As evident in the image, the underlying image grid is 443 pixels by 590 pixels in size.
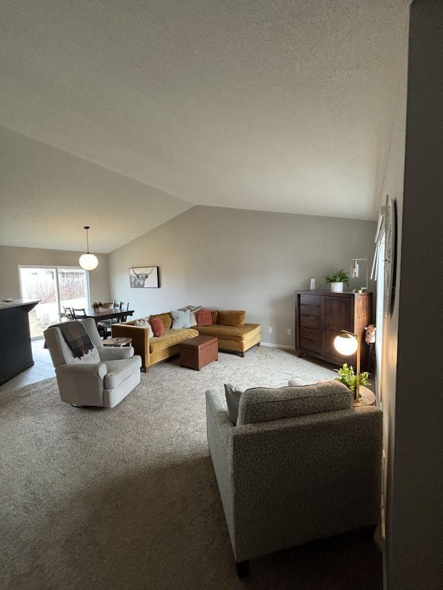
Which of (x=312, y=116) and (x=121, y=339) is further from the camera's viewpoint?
(x=121, y=339)

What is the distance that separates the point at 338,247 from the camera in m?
4.68

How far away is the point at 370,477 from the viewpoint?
1312mm

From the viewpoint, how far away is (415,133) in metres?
0.91

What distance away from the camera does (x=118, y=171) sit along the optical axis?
12.3ft

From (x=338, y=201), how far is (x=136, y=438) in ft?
12.0

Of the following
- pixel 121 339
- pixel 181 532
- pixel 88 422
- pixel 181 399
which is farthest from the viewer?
pixel 121 339

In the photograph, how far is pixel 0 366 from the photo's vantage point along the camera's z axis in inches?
141

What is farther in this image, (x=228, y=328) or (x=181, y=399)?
(x=228, y=328)

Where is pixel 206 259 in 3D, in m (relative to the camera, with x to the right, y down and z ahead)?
(-0.36, -0.86, 6.09)

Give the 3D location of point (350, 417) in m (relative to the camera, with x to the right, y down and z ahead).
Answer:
(0.64, 0.61, 1.26)

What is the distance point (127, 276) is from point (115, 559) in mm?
6836

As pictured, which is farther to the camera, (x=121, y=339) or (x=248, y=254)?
(x=248, y=254)

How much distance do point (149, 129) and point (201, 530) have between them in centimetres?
296

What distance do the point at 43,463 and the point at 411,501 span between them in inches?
99.3

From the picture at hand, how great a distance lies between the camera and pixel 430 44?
2.89 ft

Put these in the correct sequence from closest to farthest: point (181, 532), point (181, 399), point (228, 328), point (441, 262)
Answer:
point (441, 262)
point (181, 532)
point (181, 399)
point (228, 328)

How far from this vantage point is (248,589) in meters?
1.21

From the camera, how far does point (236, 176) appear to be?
3070mm

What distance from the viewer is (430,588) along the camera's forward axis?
1.02 metres

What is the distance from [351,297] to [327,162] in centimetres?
214

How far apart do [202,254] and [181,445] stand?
452 cm

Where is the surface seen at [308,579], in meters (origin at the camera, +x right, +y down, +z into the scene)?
(0.42, 1.39, 1.24)
